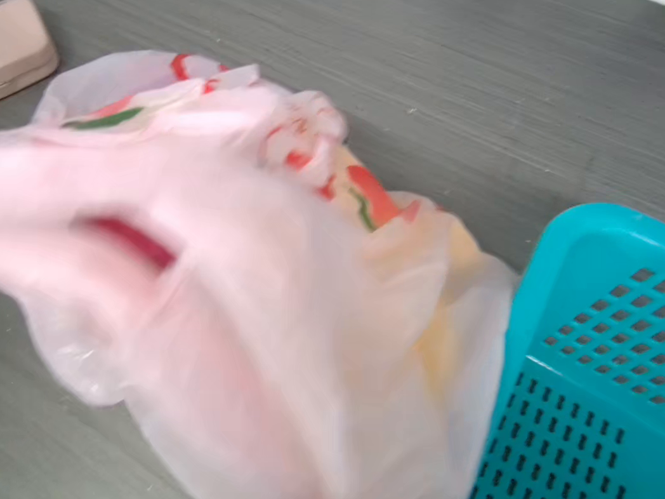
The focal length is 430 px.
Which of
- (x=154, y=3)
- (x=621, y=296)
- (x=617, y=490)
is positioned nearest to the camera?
(x=621, y=296)

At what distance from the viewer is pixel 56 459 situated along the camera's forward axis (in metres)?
0.24

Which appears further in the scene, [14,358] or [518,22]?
[518,22]

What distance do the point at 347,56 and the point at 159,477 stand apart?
0.36 m

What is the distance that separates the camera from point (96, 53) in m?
0.38

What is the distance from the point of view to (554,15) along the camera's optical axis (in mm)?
450

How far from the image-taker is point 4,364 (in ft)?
0.85

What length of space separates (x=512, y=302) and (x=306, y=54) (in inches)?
11.40

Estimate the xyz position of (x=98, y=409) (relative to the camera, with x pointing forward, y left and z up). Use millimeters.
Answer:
(257, 158, -101)

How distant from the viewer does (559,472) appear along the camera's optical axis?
0.911ft

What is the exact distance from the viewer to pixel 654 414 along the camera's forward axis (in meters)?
0.29

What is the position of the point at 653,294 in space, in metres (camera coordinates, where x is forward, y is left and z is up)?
(0.245, -0.155, -0.023)

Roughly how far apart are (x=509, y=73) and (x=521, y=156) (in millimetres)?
81

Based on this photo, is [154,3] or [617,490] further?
[154,3]

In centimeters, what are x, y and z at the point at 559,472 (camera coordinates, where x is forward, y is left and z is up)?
(27.7, -13.3, -12.8)

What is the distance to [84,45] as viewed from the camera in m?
0.38

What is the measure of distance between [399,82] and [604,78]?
17.1 centimetres

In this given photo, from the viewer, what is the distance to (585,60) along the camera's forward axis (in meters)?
0.43

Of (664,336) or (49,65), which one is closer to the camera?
(664,336)

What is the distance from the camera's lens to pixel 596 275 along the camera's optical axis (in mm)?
248

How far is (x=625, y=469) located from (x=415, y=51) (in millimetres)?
334

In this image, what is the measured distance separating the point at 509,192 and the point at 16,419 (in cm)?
39.1

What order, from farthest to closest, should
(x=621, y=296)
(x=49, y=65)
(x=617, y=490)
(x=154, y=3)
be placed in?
1. (x=154, y=3)
2. (x=49, y=65)
3. (x=617, y=490)
4. (x=621, y=296)
